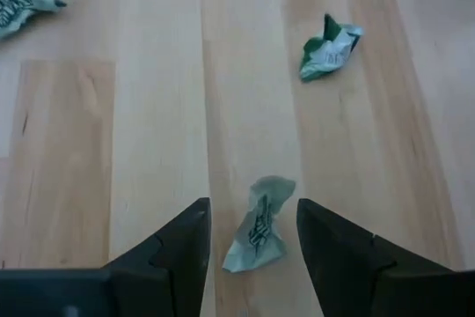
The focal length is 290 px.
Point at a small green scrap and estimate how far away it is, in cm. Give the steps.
Pixel: (327, 48)
Edges: (308, 40), (345, 62)
Apparent size = √((345 − 308)² + (62 − 40)²) = 43 px
Actual size ≈ 2.3 cm
Depth = focal length × actual size / apparent size = 290 × 2.3 / 43 = 15.5 cm
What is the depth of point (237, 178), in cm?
13.4
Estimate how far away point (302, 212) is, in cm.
10.1
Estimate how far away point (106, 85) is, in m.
0.137
